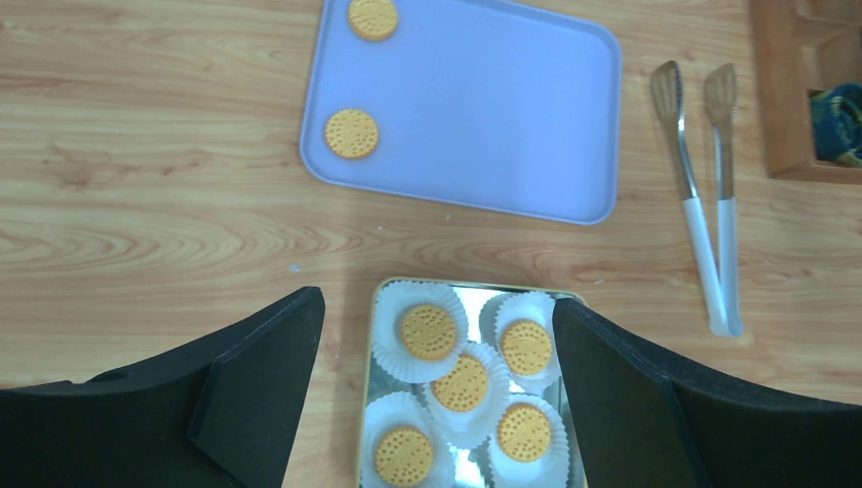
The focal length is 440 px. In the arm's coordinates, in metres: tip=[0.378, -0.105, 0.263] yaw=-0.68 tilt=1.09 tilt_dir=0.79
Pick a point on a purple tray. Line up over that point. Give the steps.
Purple tray: at (488, 112)
Where the gripper would land: (387, 323)
Gap right in the image ≈ 0.091 m
Gap up in the image ≈ 0.211 m
Image right, in the arm's axes = (cos(yaw), sin(yaw)) = (cos(-0.68), sin(-0.68)) = (0.778, -0.629)
Image up, in the arm's axes = (-sin(yaw), cos(yaw)) = (0.629, 0.778)
Move = gap right · image right + gap up · image up = 0.091 · (0.778, -0.629) + 0.211 · (0.629, 0.778) = (0.204, 0.107) m
Goal = tip + move = (0.378, -0.105) + (0.204, 0.107) = (0.582, 0.002) m
Distance to move = √(0.204² + 0.107²) = 0.230 m
Already lined up (within 0.02 m)? 0.230 ≥ 0.02, so no
